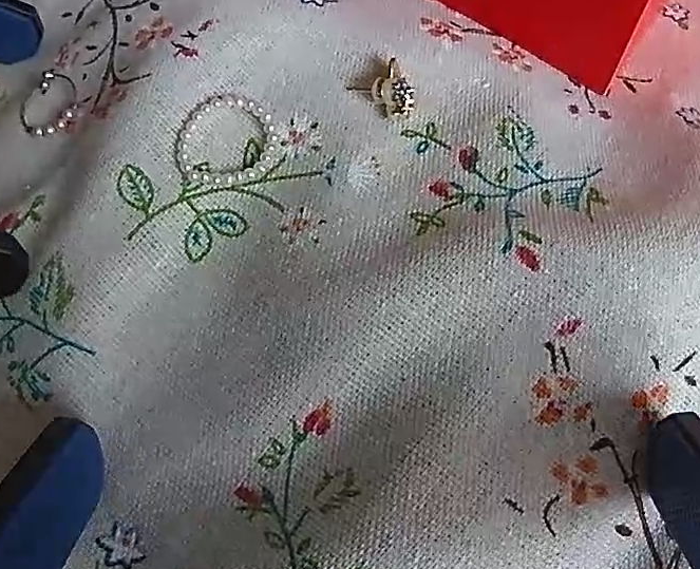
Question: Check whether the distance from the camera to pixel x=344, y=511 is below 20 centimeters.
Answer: yes

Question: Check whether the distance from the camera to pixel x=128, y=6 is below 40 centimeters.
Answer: yes

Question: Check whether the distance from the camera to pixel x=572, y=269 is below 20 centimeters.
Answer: yes

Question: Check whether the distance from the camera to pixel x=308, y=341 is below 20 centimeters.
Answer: yes

